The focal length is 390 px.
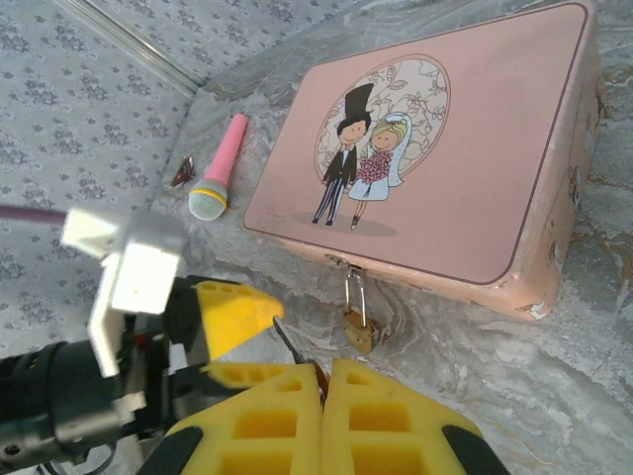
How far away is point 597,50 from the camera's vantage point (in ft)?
0.75

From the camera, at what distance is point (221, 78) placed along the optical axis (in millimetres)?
746

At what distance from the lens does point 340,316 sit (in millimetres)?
353

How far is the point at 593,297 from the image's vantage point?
9.20 inches

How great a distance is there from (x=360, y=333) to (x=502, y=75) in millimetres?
212

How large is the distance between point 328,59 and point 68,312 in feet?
2.00

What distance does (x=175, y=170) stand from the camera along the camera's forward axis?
2.372ft

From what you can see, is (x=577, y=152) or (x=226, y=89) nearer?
(x=577, y=152)

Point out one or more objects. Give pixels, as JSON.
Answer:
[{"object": "slim metal key", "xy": [294, 346]}]

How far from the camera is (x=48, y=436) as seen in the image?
0.18m

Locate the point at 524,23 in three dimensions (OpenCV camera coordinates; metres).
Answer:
(0.127, -0.132, 0.235)

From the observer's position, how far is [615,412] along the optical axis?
0.21m

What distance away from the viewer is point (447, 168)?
234 mm

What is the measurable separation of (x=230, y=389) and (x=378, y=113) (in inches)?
8.55

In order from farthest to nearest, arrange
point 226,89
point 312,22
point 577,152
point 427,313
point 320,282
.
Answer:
point 226,89, point 312,22, point 320,282, point 427,313, point 577,152

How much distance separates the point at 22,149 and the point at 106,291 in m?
0.62

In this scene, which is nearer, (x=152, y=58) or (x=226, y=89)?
(x=226, y=89)

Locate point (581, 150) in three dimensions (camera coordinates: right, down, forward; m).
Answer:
(0.163, -0.054, 0.237)
